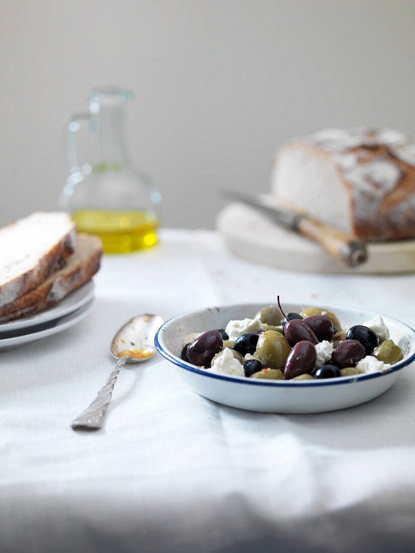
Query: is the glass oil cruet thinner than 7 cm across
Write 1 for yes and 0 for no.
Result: 0
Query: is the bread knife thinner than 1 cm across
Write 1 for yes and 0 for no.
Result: 0
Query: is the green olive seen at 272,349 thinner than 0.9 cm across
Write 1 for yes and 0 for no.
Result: 0
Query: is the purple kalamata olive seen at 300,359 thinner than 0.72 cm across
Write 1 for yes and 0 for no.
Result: 0
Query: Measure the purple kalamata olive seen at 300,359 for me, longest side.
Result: 2.6 cm
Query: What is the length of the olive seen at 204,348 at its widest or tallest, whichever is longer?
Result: 2.7 cm
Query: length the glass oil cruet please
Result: 19.2 cm
